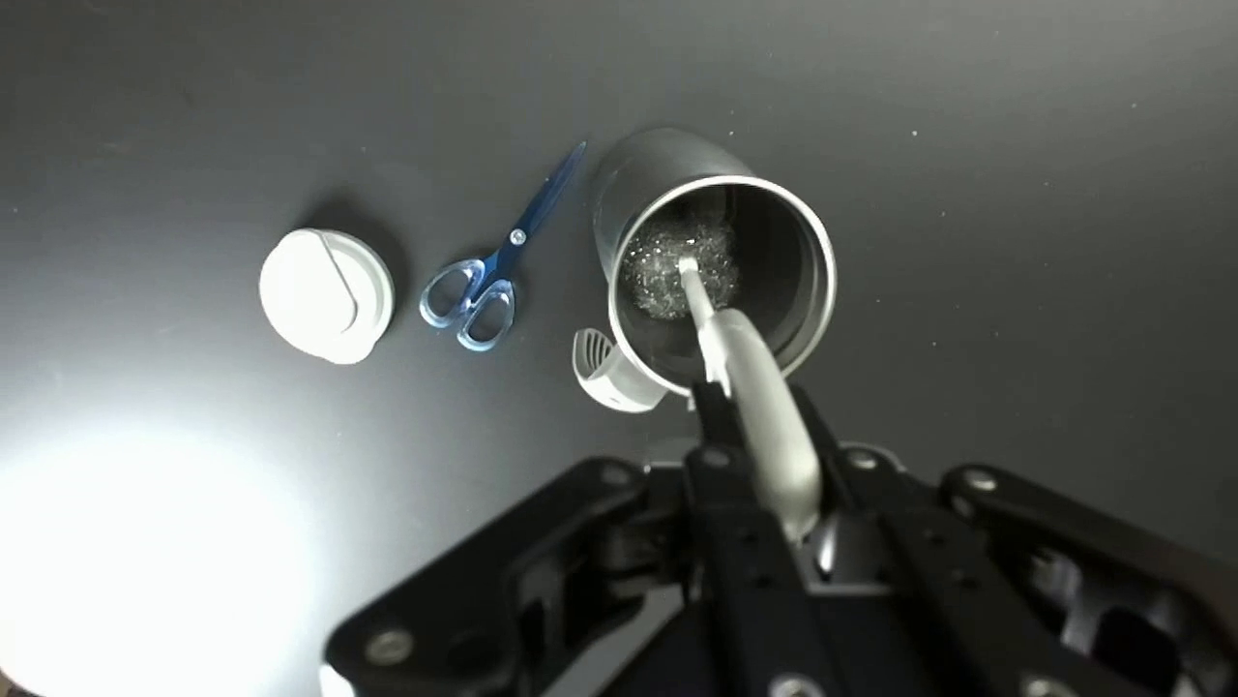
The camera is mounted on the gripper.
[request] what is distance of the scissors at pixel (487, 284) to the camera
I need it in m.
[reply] Roughly 0.489 meters.
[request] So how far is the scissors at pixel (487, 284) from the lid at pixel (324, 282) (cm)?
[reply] Close to 10.7 centimeters.
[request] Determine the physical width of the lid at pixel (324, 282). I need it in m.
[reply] roughly 0.087 meters
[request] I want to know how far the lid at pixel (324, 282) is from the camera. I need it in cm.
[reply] That's 47.2 centimeters.
